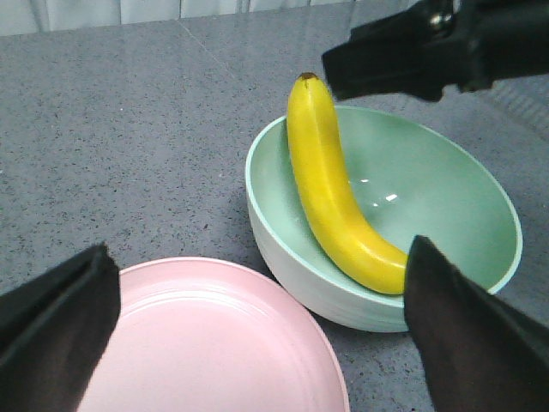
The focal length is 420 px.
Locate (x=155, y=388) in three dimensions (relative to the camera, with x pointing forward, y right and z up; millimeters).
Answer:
(264, -74, -125)

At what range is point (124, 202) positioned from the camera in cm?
37.2

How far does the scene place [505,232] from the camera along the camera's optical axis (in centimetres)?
29.4

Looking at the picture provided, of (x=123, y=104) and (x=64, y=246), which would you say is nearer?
(x=64, y=246)

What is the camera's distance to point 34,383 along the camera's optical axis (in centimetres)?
7.0

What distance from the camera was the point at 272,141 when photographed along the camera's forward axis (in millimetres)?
333

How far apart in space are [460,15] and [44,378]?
0.708ft

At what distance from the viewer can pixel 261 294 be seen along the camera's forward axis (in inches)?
12.02

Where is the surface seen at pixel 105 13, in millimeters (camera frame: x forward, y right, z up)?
(596, -239, 244)

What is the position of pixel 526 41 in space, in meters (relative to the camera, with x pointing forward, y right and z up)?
(0.194, 0.115, 0.066)

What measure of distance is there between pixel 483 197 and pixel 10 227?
0.370 meters

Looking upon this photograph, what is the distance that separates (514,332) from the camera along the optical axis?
0.070 metres

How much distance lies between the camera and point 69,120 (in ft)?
1.443

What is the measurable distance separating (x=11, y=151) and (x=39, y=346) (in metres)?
0.388

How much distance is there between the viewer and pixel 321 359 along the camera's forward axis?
28.1cm

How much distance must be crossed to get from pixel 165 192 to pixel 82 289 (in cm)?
31.3

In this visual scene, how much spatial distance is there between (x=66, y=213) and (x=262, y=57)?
1.223 ft

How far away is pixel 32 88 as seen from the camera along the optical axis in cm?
46.7

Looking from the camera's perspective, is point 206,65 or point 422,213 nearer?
point 422,213

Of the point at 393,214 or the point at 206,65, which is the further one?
the point at 206,65

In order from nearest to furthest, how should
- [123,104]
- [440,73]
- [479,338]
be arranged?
[479,338] < [440,73] < [123,104]

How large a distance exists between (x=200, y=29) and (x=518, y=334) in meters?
0.651

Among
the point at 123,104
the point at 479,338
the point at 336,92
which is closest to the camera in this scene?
the point at 479,338
